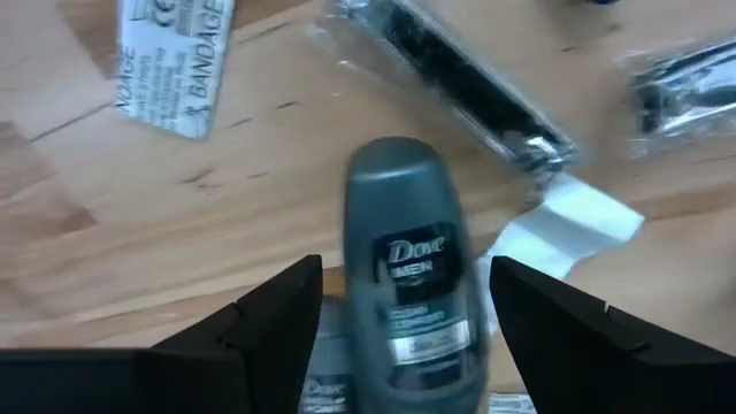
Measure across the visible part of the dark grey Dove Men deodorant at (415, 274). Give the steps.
True size ~ 4.0 cm
Edges: (347, 276), (475, 274)
Apparent size = sqrt((475 - 347)**2 + (276 - 274)**2) = 128 px
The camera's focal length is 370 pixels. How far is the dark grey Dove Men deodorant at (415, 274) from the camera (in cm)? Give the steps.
Depth = focal length * true size / apparent size = 370 * 4.0 / 128 = 11.6 cm
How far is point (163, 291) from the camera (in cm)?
16.1
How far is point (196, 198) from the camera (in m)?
0.132
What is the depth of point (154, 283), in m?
0.158
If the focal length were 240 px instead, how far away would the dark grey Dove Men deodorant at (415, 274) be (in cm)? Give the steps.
Depth = focal length * true size / apparent size = 240 * 4.0 / 128 = 7.5 cm
